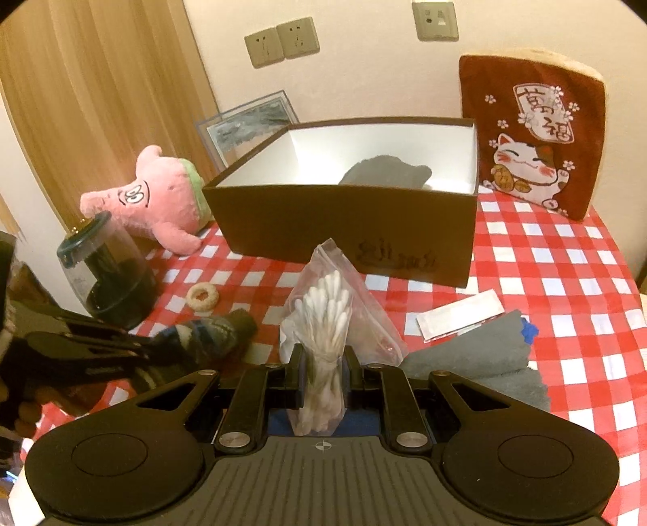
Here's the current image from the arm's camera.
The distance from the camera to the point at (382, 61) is 19.6 inches.
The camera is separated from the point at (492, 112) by 13.4 inches.
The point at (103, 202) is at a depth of 14.7 inches.
